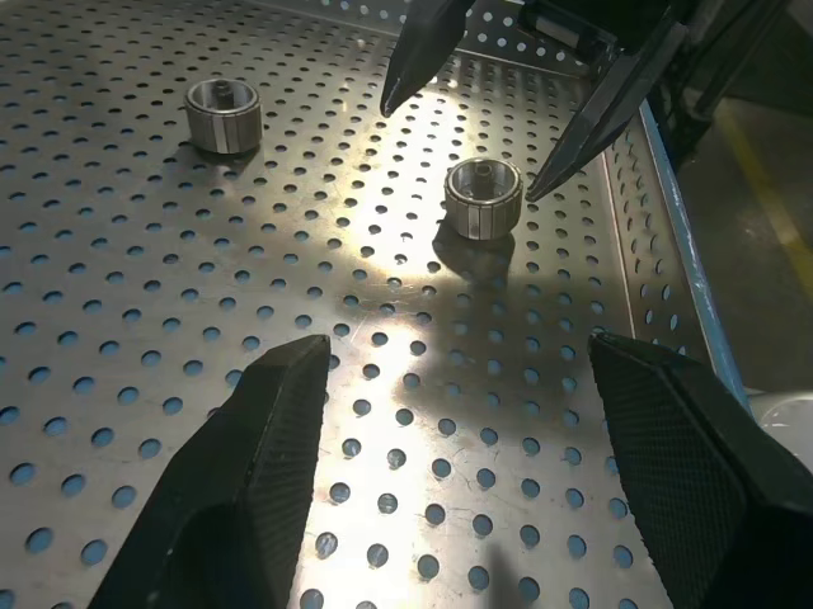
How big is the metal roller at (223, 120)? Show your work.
True size ≈ 3.6 cm
Opposite edges: (220, 78), (226, 153)
Size in pixels = sqrt((226 - 220)^2 + (153 - 78)^2) = 75 px
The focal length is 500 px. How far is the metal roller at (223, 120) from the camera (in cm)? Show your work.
Distance from the camera = focal length * true size / size in pixels = 500 * 3.6 / 75 = 24.0 cm
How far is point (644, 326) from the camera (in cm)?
20.4
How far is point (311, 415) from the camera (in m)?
0.091
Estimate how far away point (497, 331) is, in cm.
20.1
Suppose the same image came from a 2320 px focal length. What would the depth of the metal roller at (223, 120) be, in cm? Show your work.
Distance from the camera = focal length * true size / size in pixels = 2320 * 3.6 / 75 = 111.4 cm
